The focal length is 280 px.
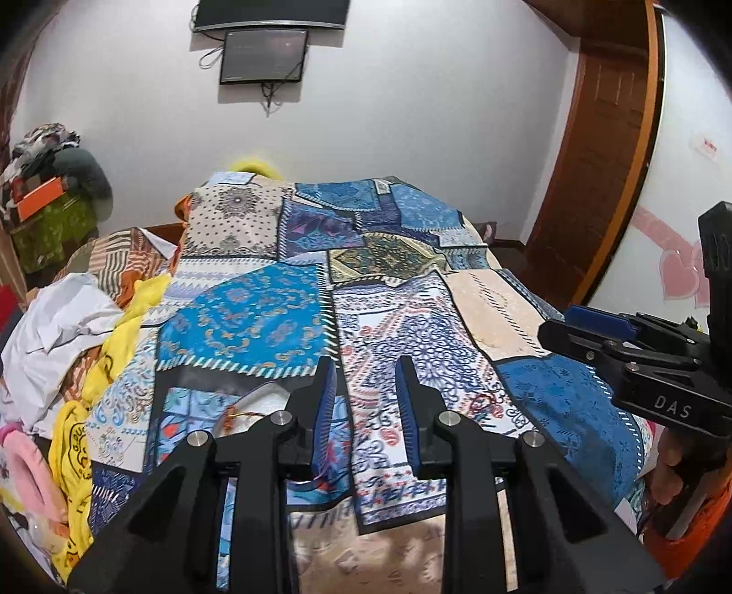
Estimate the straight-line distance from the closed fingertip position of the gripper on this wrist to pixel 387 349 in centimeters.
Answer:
18.4

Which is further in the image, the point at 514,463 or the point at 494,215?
the point at 494,215

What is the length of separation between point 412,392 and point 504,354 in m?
0.25

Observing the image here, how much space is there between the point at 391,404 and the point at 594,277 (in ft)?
4.25

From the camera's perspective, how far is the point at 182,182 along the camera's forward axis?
3.838 feet

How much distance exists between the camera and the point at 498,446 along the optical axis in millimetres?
69

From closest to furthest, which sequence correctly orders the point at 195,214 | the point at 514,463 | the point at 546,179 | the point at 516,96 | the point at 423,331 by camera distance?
1. the point at 514,463
2. the point at 423,331
3. the point at 195,214
4. the point at 516,96
5. the point at 546,179

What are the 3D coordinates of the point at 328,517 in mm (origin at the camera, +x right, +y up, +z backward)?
(-30, -172, -164)

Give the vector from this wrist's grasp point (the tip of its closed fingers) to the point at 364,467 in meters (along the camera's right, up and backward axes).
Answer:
(-0.001, -0.096, -0.054)

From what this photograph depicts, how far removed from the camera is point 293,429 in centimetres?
7.4

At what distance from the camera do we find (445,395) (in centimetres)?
24.3

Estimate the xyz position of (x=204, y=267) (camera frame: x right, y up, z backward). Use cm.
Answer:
(-33.6, 5.7, -51.1)

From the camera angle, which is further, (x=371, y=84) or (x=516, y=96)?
(x=516, y=96)

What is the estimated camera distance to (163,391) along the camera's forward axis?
0.23 m

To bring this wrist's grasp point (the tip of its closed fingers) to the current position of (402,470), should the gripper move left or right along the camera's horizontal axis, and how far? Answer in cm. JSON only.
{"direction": "right", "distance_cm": 2.7}

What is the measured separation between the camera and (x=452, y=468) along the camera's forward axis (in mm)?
61

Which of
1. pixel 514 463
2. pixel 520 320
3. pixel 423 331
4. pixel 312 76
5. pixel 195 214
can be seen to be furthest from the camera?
pixel 312 76

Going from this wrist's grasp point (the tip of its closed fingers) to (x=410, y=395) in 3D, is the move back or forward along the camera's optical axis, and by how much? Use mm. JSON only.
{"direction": "back", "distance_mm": 38}

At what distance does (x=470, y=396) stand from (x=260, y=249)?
48.6 cm

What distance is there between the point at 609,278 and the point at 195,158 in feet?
6.89

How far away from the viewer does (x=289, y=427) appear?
0.07m

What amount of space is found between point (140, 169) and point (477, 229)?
202.7 cm

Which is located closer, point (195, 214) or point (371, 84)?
point (195, 214)

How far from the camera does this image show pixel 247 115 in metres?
1.09

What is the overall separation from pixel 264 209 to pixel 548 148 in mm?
2176

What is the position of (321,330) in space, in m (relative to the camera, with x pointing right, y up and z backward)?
(-0.054, -0.043, -0.335)

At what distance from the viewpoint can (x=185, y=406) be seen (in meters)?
0.22
